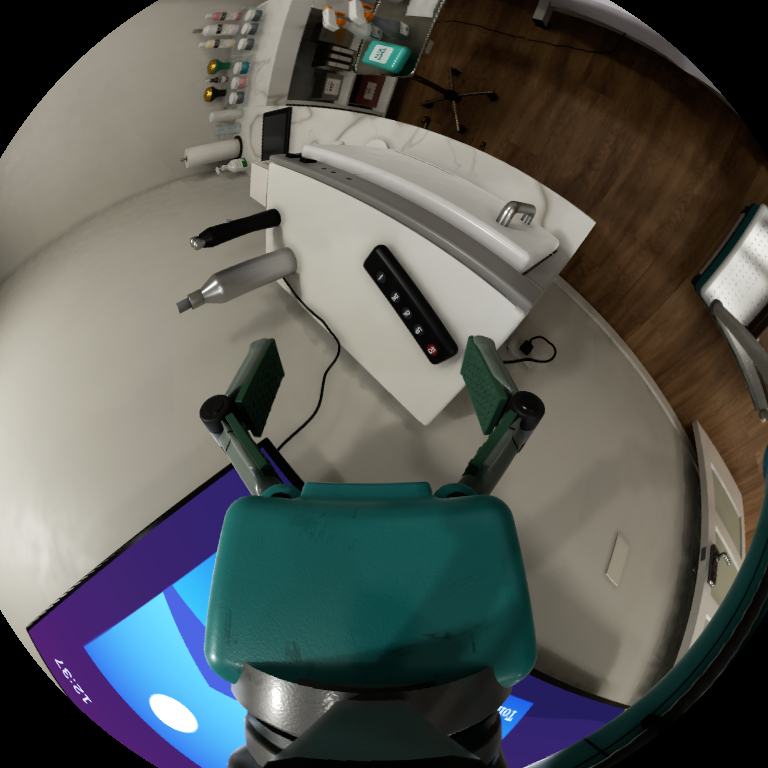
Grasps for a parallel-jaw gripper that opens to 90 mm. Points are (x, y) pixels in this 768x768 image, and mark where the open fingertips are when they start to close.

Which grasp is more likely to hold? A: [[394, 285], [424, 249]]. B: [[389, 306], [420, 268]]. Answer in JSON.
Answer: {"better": "B", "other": "finger_hits_object"}

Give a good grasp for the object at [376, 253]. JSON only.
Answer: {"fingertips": [[396, 320], [427, 272]]}

